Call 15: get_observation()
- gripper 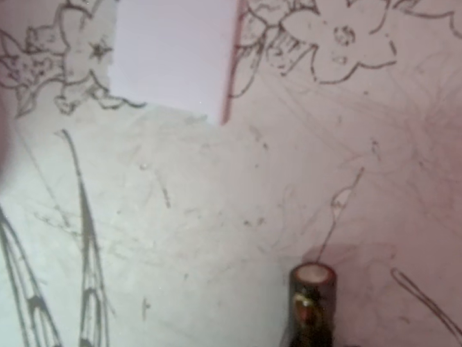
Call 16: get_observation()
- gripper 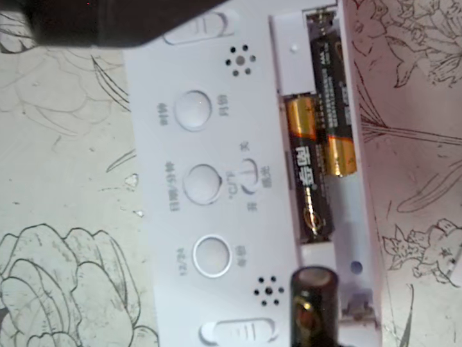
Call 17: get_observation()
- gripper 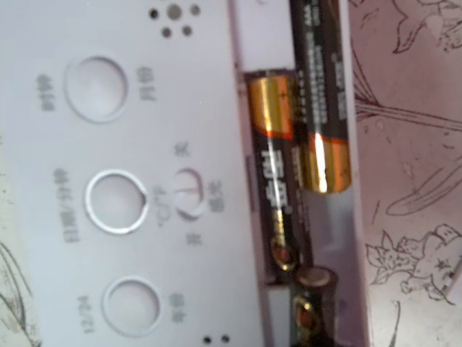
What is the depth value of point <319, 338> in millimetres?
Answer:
90 mm
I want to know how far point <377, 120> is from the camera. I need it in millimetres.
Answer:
129 mm
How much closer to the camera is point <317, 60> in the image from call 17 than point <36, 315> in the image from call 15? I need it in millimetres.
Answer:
30 mm
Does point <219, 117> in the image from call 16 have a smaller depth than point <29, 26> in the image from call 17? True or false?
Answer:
false
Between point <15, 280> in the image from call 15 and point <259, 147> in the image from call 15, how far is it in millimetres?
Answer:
66 mm
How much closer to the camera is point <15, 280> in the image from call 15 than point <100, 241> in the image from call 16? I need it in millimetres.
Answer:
101 mm
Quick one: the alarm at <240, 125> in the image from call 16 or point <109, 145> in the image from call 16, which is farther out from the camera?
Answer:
point <109, 145> in the image from call 16
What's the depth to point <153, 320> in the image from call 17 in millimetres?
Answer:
104 mm
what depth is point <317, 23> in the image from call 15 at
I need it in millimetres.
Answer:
84 mm
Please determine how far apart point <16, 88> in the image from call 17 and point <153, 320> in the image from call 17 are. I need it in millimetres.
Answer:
54 mm
